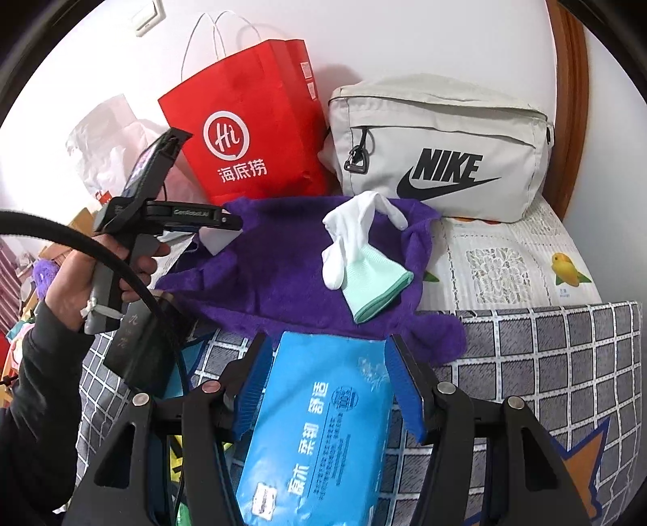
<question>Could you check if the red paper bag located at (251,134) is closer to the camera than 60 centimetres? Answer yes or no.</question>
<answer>Yes.</answer>
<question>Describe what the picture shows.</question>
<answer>A gripper's black and blue jaws reach toward a blue packet on a grey checked cloth, with a white and mint-green glove on a purple cloth, a red paper bag and a Nike bag behind, and a hand holding another gripper device at the left.</answer>
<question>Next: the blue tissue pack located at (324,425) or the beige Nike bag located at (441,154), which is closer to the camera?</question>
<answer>The blue tissue pack.</answer>
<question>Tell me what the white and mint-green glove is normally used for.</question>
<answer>It is normally worn to cover and protect a hand.</answer>
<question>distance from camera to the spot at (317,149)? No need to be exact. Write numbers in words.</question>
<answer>Thirty-five centimetres.</answer>
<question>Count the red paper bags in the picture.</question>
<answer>There is one red paper bag.</answer>
